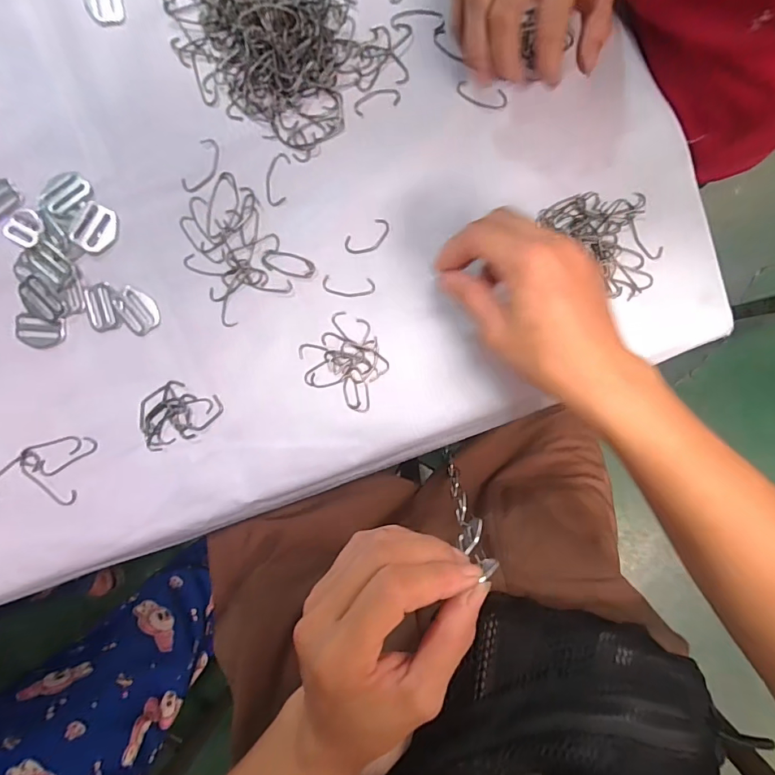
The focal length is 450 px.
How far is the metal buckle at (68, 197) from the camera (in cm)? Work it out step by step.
Endpoints: (80, 174), (48, 212)
True size ≈ 3.4 cm
Size in pixels = √((80 − 48)² + (212 − 174)²) = 50 px
Distance from the camera = focal length × true size ÷ size in pixels = 450 × 3.4 ÷ 50 = 30.6 cm
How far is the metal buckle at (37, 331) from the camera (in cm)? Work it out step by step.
Endpoints: (15, 327), (65, 337)
True size ≈ 3.5 cm
Size in pixels = √((65 − 15)² + (337 − 327)²) = 51 px
Distance from the camera = focal length × true size ÷ size in pixels = 450 × 3.5 ÷ 51 = 30.9 cm
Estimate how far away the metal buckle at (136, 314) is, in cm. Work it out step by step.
Endpoints: (138, 290), (138, 336)
True size ≈ 3.2 cm
Size in pixels = 336 − 290 = 46 px
Distance from the camera = focal length × true size ÷ size in pixels = 450 × 3.2 ÷ 46 = 31.3 cm
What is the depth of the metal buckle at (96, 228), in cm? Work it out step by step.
Endpoints: (111, 209), (85, 252)
True size ≈ 3.4 cm
Size in pixels = √((111 − 85)² + (252 − 209)²) = 50 px
Distance from the camera = focal length × true size ÷ size in pixels = 450 × 3.4 ÷ 50 = 30.6 cm
